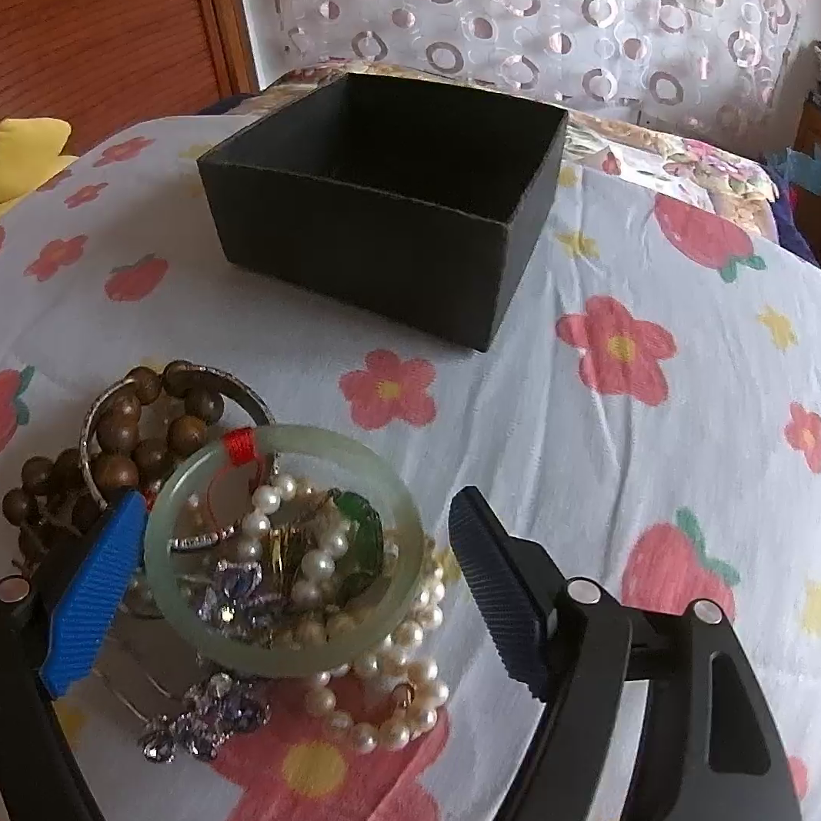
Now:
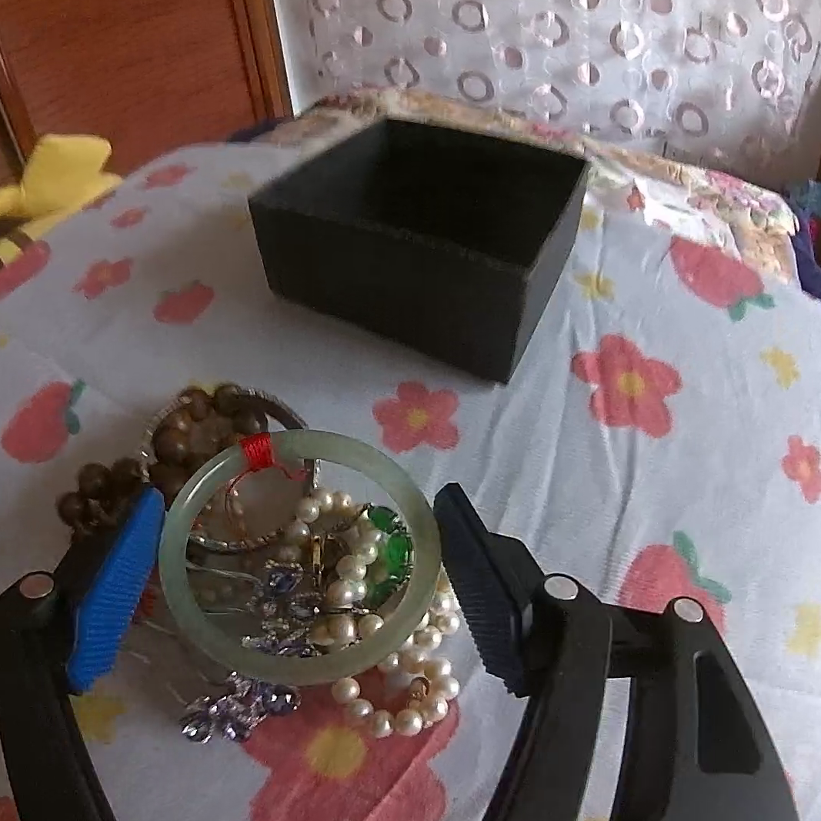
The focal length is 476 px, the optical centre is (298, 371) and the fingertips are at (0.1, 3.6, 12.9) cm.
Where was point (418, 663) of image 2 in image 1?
[401, 666]
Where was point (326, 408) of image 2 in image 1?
[288, 384]
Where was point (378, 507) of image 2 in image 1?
[346, 493]
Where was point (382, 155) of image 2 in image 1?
[344, 109]
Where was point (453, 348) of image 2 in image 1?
[427, 313]
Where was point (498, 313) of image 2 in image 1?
[474, 271]
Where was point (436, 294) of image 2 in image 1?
[405, 252]
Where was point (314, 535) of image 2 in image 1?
[274, 529]
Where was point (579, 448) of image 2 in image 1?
[570, 419]
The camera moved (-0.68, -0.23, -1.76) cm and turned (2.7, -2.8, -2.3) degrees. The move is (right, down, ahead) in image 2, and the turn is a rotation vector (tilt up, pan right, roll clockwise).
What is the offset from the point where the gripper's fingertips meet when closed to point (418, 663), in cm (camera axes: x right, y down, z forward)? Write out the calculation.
Match in image 1: (401, 666)
Lens distortion: large, but it has little effect on this depth
Corrected for the turn = (401, 666) rotated by (-2.7, 2.8, 2.3) degrees = (416, 706)
Disparity in y = 706 − 663 = 43 px
Pixels from centre = 706 − 371 = 335 px
Depth = (focal length × move down − pixels from centre × move ahead) ÷ disparity = (476 × (-0.23) − 335 × (-1.76)) ÷ 43 = (-109.48 − (-589.6)) ÷ 43 = 480.12 ÷ 43 = 11.2 cm
Right of the camera ≈ 3.4 cm
Down from the camera ≈ 8.2 cm
From the fingertips = (right, down, depth) − fingertips = (3.4, 8.2, 11.2) − (0.1, 3.6, 12.9) = (3.3, 4.6, -1.7) cm
Would closing now pinch that exact spot? no
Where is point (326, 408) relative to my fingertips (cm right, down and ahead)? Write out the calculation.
Match in image 1: (288, 384)
Lens distortion: small
Corrected for the turn = (288, 384) rotated by (-2.7, 2.8, 2.3) degrees = (310, 407)
Disparity in x = 310 − 326 = -16 px
Pixels from centre = 310 − 298 = 12 px
Depth = (focal length × move right − pixels from centre × move ahead) ÷ disparity = (476 × (-0.68) − 12 × (-1.76)) ÷ (-16) = (-323.68 − (-21.12)) ÷ (-16) = -302.56 ÷ (-16) = 18.9 cm
Right of the camera = (x − centre x) × depth ÷ focal length = (326 − 298) × 18.9 ÷ 476 = 1.1 cm
Down from the camera = (y − centre y) × depth ÷ focal length = (408 − 371) × 18.9 ÷ 476 = 1.5 cm
From the fingertips = (right, down, depth) − fingertips = (1.1, 1.5, 18.9) − (0.1, 3.6, 12.9) = (1.0, -2.1, 6.0) cm
Would closing now pinch that exact spot? no
